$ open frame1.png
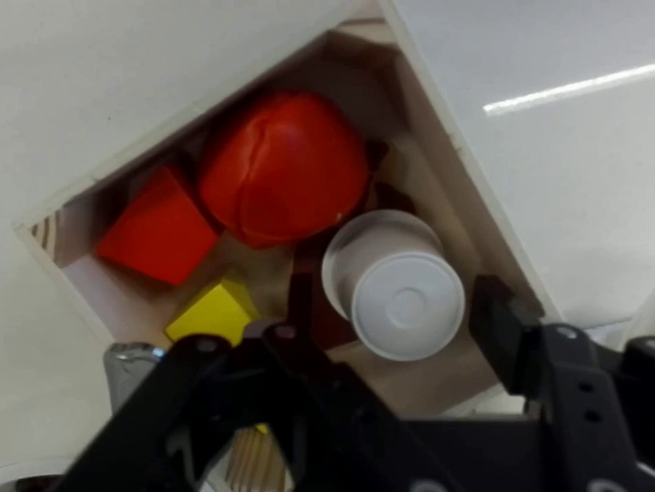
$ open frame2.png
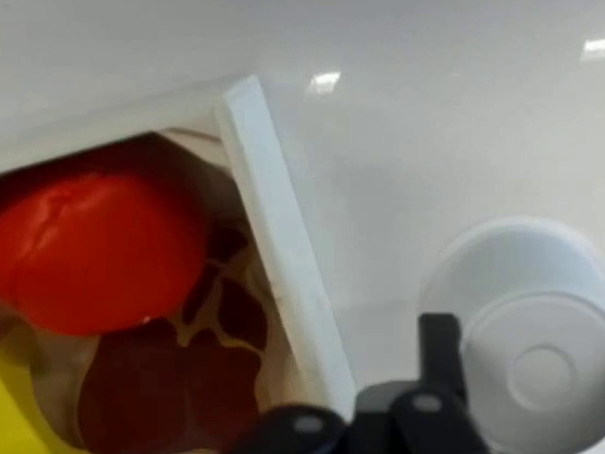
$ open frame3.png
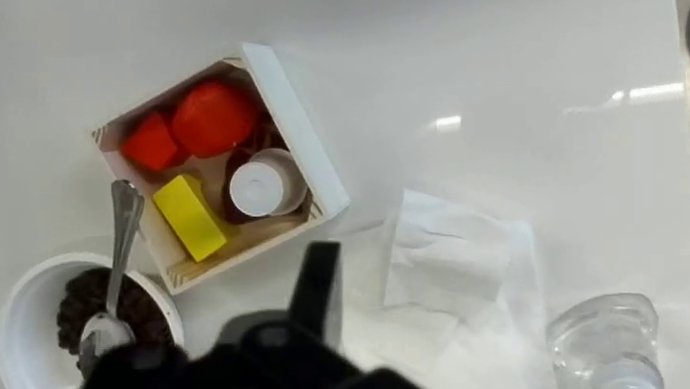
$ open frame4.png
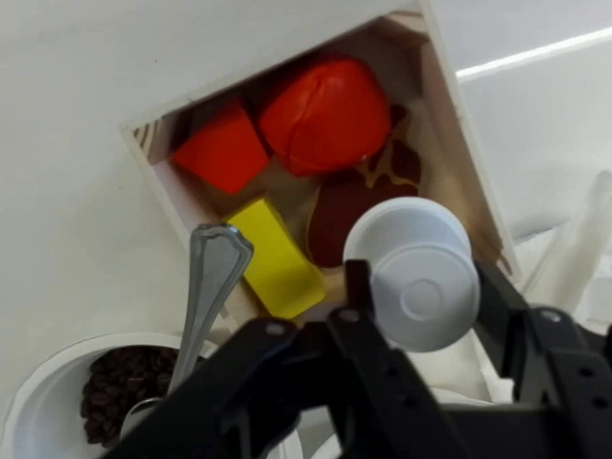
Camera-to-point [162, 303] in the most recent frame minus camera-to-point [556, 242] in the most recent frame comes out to 4 centimetres.
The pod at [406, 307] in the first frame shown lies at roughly 16 centimetres from the camera.
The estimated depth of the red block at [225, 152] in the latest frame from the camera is 22 centimetres.
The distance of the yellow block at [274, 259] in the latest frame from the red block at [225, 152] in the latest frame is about 6 centimetres.
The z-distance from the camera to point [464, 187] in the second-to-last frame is 51 centimetres.
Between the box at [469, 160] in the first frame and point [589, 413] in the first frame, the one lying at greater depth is the box at [469, 160] in the first frame.
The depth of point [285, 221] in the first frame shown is 16 centimetres.
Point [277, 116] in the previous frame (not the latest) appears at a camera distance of 47 centimetres.
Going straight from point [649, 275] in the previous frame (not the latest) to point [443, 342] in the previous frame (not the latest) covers 16 centimetres.
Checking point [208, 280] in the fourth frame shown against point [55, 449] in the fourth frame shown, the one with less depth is point [208, 280] in the fourth frame shown.
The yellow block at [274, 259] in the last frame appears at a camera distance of 25 centimetres.
